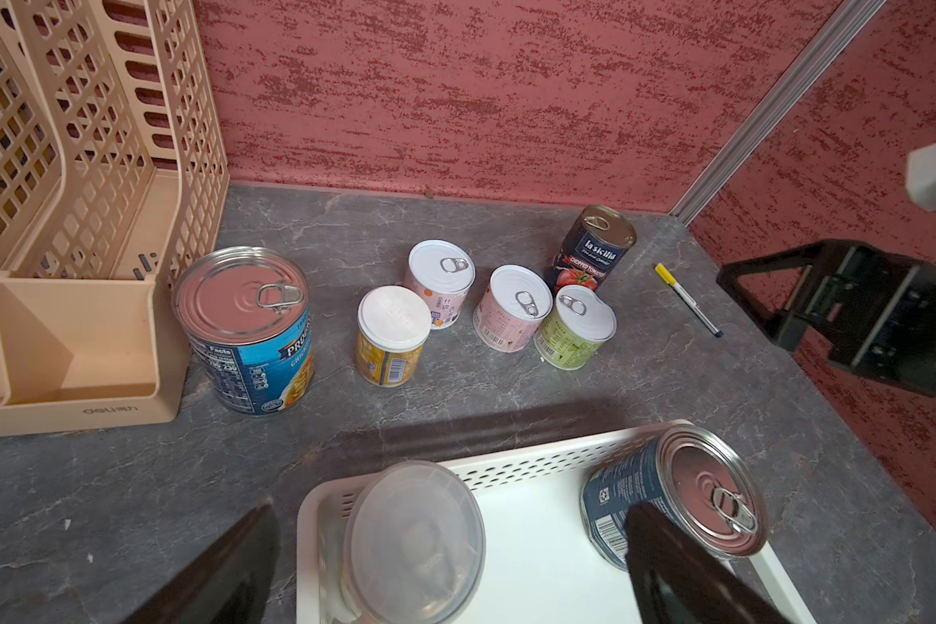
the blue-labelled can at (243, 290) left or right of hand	left
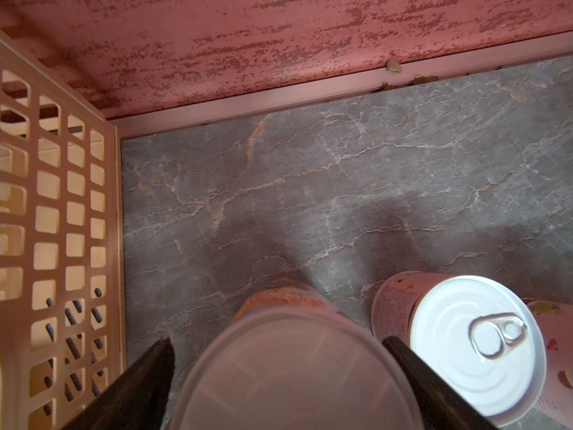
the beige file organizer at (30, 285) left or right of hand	left
